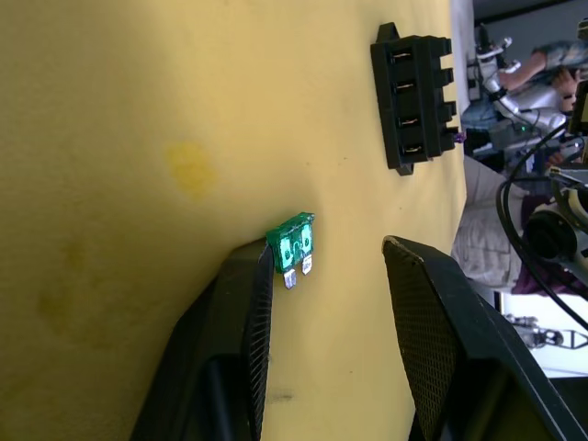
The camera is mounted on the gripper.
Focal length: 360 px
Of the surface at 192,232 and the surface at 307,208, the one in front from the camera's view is the surface at 192,232.
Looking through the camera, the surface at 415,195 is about 24 cm away.
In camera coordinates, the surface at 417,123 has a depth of 19 cm.
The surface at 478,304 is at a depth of 6 cm.
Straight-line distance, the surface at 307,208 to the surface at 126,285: 6 cm.
